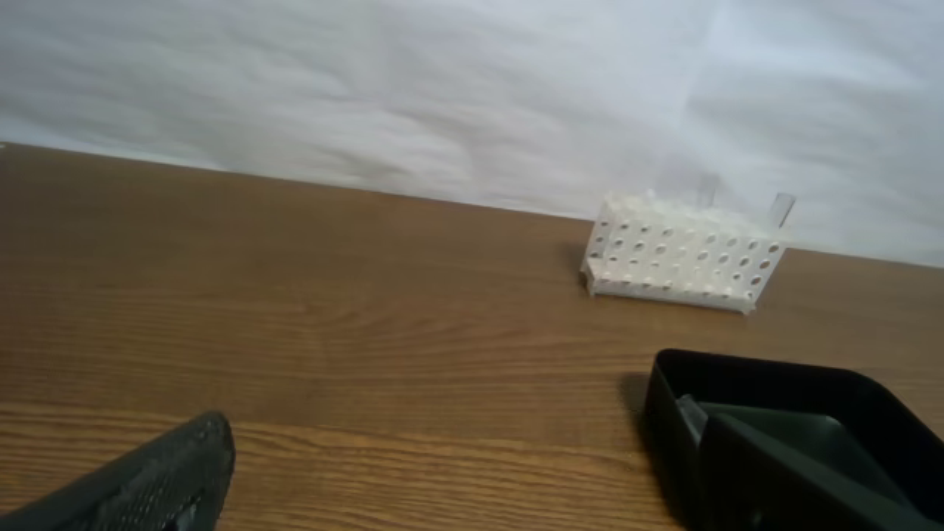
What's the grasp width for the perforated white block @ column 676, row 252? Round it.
10 cm.

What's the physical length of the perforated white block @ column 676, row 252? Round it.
18 cm.

